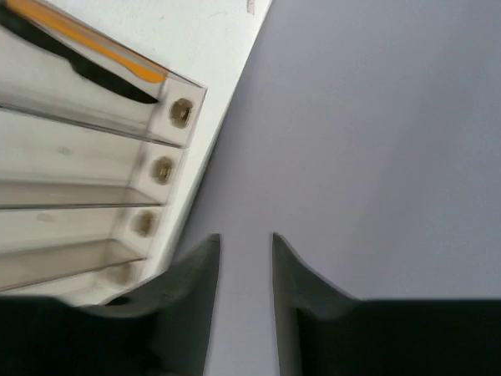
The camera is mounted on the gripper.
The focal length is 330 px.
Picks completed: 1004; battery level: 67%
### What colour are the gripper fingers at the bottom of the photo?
Black

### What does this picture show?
A black gripper over a plain grey surface, next to a pale holder with several compartments, one of which has an orange and a black utensil in it.

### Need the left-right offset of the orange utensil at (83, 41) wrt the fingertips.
left by 16.8 cm

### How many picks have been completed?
1004 picks

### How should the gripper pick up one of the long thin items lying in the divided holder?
Close the fingers gently across its narrow width and lift it straight up, clear of the dividers.

